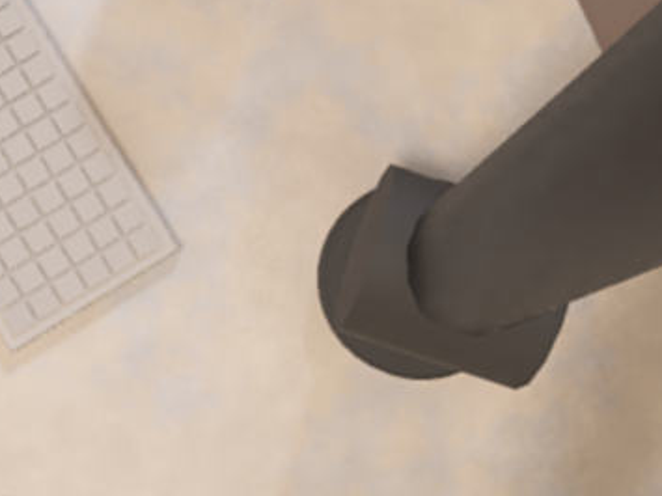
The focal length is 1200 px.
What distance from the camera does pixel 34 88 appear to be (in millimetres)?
781

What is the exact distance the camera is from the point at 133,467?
2.604 ft

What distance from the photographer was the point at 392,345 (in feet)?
2.248

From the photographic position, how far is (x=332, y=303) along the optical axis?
77.8 cm

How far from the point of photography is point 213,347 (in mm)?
803

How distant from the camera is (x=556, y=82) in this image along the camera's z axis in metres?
0.837

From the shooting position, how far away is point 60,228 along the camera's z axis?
77.7 centimetres

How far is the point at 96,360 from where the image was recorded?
793 millimetres

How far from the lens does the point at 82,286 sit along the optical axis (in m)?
0.777
